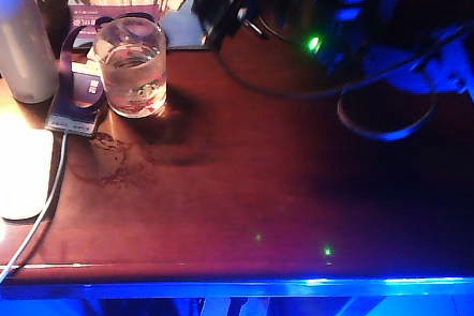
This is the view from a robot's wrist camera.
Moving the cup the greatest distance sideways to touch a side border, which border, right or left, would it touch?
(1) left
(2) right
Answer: 2
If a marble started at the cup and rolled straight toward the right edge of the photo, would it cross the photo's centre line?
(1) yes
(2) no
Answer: 1
